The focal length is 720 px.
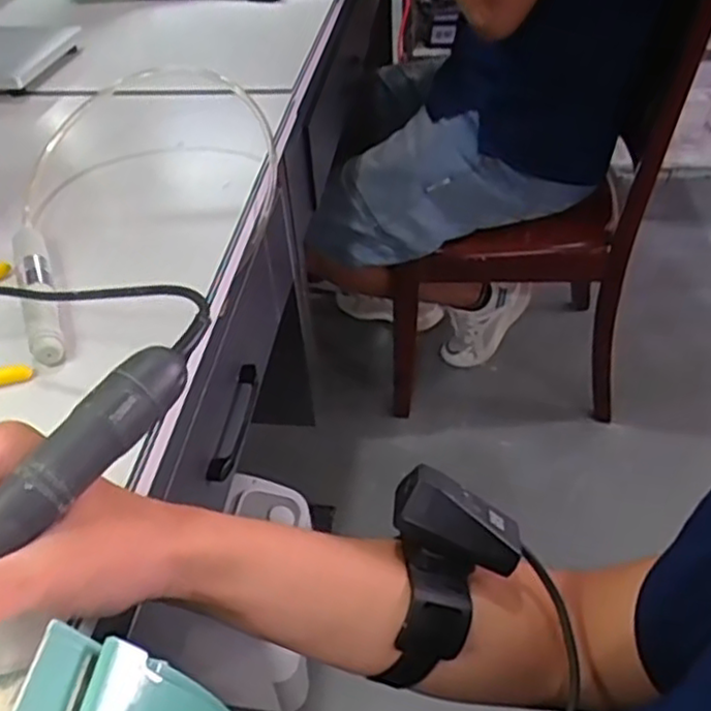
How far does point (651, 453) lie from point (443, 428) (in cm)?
43.2

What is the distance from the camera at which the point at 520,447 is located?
1.516m

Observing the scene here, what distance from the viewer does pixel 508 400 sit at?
1.595 m

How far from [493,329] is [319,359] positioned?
0.402m

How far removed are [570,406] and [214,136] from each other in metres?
1.108

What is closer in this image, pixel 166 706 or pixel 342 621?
pixel 166 706

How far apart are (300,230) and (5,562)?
0.710m

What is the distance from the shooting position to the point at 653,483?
4.842 feet

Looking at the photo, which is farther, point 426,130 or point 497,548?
point 426,130

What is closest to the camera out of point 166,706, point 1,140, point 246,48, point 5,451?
point 166,706

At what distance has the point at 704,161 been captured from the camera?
7.454ft

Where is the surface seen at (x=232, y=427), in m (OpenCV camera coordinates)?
(-0.107, 0.062, 0.625)

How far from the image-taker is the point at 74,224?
22.41 inches

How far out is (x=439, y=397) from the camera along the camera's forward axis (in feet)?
5.234

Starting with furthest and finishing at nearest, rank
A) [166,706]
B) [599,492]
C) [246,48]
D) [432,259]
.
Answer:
[599,492] > [432,259] > [246,48] > [166,706]

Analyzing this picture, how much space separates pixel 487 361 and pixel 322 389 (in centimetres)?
43.0

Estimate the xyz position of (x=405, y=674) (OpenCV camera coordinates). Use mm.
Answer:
(26, 167, 379)

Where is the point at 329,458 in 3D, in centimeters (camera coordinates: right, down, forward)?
(-5.6, 21.9, 154.5)

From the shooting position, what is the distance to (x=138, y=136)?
0.807 meters

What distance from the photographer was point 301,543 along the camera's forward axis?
0.356 metres

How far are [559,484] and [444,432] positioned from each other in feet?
0.835

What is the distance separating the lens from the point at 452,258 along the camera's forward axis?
1.317 m

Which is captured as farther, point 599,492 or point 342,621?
point 599,492
